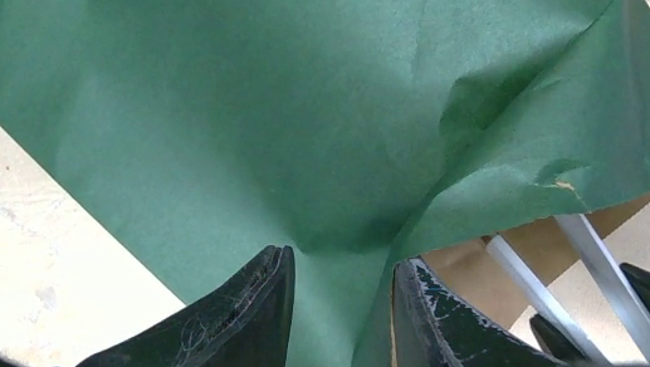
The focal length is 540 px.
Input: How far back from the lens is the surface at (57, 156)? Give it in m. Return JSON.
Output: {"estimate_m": 0.260}
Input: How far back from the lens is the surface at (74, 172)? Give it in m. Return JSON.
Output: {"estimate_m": 0.257}
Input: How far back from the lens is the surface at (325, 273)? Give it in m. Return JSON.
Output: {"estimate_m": 0.210}
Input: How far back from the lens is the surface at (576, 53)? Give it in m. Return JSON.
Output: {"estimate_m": 0.151}
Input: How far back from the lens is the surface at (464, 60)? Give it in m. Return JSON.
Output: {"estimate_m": 0.174}
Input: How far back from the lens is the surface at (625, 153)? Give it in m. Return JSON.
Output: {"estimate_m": 0.140}
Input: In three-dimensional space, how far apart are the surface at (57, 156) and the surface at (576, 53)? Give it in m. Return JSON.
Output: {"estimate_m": 0.226}
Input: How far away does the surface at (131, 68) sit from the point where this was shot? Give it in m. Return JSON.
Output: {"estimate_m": 0.241}
